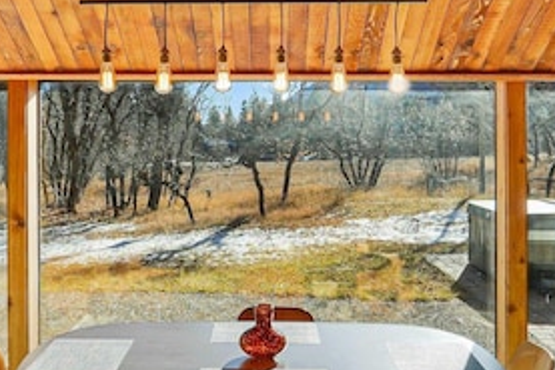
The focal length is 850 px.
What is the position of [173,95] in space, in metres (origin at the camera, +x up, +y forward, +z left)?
(0.48, 4.64, 0.57)

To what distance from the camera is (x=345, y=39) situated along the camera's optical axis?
4.05m

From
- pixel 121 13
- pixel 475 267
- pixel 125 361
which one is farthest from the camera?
pixel 475 267

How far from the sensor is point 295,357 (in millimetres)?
3067

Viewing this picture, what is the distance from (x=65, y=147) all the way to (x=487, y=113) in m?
2.30

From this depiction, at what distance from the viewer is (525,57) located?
4.19 meters

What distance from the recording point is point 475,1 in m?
3.75

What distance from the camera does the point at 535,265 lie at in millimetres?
4524

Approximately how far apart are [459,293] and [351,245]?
646mm

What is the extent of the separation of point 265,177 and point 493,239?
4.18ft

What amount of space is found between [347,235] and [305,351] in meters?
1.56

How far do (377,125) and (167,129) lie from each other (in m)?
1.14

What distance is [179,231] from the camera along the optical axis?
4.66 metres

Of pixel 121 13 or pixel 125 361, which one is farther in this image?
pixel 121 13

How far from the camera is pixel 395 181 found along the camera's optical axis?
4626 millimetres

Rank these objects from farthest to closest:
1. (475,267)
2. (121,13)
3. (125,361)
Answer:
(475,267), (121,13), (125,361)

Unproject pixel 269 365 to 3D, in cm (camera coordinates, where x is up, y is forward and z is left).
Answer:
(-64, 294, 3)

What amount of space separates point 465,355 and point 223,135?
205cm

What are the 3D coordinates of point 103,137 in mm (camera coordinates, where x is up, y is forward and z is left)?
(258, 4659, 955)

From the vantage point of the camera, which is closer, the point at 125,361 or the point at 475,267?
the point at 125,361

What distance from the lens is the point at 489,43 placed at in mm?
4068

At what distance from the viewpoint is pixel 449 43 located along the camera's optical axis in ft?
13.3

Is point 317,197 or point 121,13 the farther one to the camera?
point 317,197
